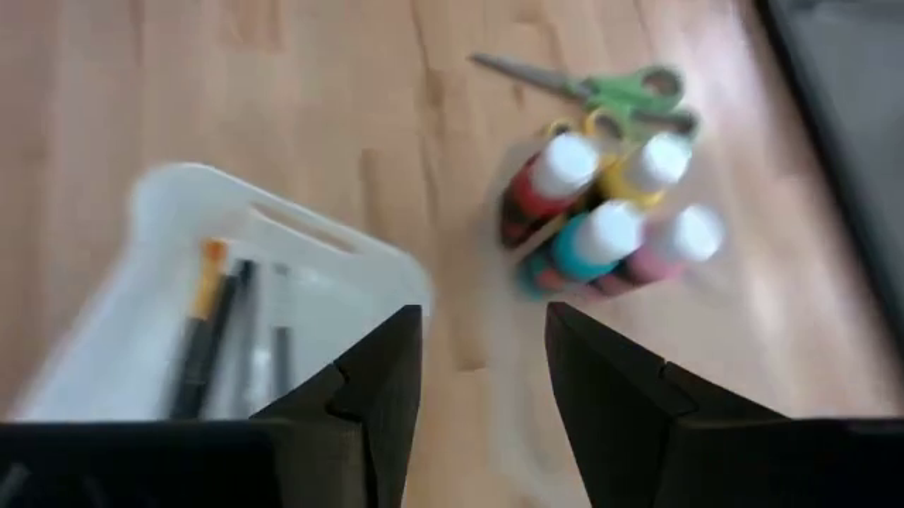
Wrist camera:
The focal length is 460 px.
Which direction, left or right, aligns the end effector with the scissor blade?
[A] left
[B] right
B
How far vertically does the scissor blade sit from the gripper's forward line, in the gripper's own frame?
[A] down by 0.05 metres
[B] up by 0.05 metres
B
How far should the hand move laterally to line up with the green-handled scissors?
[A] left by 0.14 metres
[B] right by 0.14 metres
B
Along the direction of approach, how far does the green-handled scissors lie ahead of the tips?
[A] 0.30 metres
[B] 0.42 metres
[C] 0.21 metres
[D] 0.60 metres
A
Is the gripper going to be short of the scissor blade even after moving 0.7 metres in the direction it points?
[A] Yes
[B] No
B
